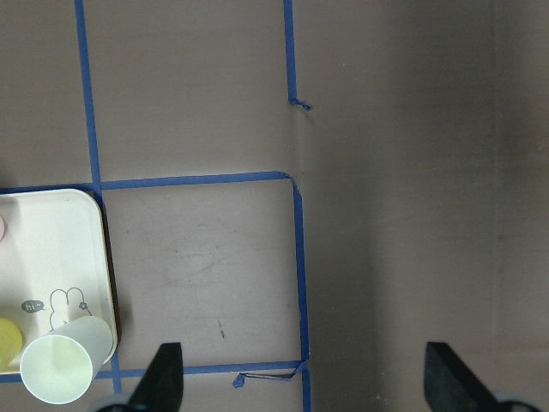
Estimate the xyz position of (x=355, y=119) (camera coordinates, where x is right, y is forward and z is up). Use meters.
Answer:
(0.093, 0.470, 0.104)

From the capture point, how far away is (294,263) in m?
0.490

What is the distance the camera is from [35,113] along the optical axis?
47.0 cm

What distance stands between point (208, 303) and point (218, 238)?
0.274ft

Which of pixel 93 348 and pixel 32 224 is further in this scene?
pixel 32 224

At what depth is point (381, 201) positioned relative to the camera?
0.481 meters

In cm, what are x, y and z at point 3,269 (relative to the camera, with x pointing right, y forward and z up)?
(-33.7, 49.0, -7.6)

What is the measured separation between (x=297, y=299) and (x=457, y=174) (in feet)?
0.809

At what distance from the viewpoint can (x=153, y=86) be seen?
46.7 cm

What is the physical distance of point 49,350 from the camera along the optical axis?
0.458 meters

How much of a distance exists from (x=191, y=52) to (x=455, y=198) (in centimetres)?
35.7

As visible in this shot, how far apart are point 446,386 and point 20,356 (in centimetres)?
54.8

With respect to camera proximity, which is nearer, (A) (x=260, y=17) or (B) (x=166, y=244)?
(A) (x=260, y=17)

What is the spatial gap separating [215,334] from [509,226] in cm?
38.5

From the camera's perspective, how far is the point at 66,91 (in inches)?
18.40

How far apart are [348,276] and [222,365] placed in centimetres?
19.5

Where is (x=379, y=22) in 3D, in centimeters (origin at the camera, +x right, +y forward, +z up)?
(11.8, 45.8, 21.3)

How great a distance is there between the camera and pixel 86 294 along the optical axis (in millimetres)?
493

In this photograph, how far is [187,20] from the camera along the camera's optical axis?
0.458m

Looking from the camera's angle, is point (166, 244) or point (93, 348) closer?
point (93, 348)

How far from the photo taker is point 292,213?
483 mm
